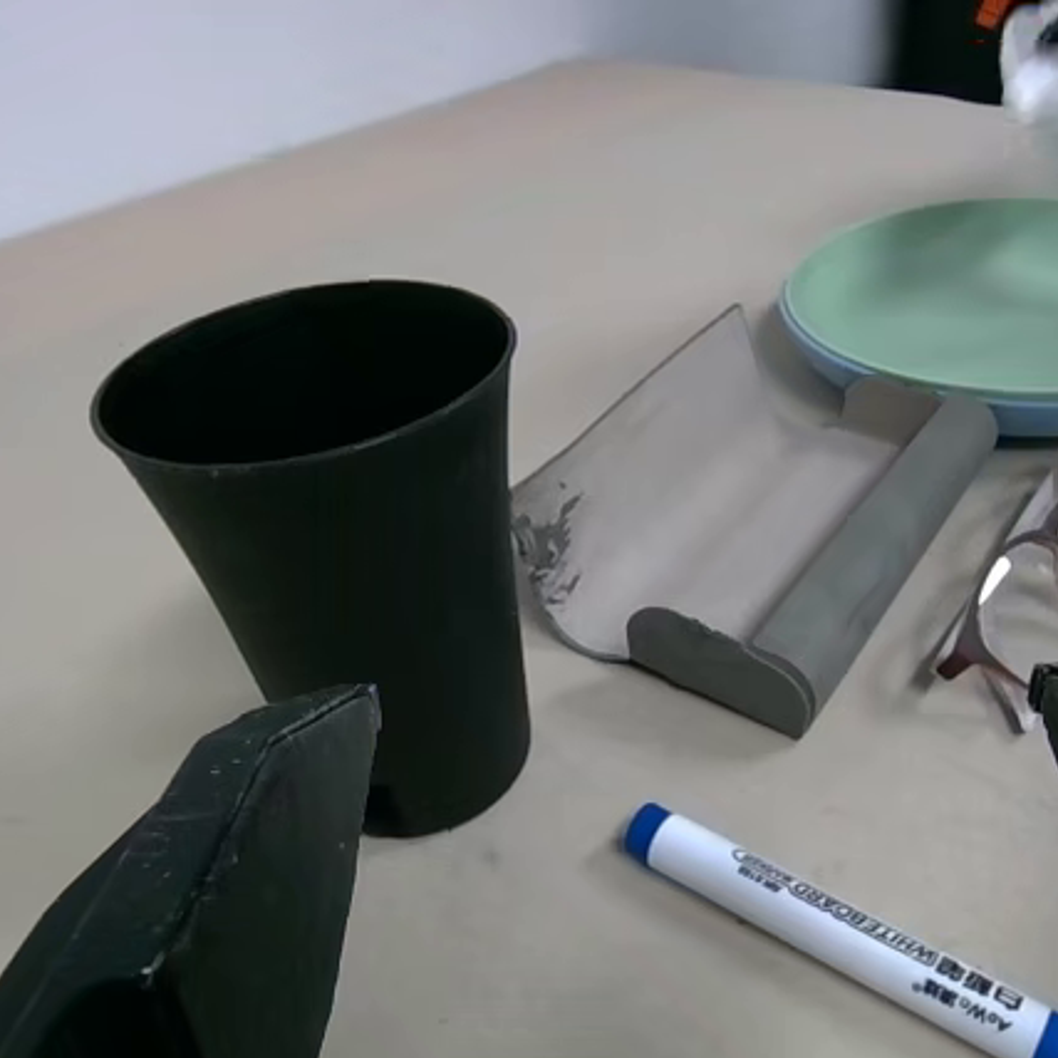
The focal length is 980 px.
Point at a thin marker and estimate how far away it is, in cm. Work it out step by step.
Location: (863, 947)
Edges: (898, 1002), (928, 948)
Size in pixels = √((928 - 898)² + (1002 - 948)²) = 62 px
Physical size ≈ 1.2 cm
Distance from the camera = focal length · physical size / size in pixels = 980 · 1.2 / 62 = 19.0 cm
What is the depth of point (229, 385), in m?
0.215
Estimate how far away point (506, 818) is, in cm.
24.0
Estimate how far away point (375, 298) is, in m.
0.219
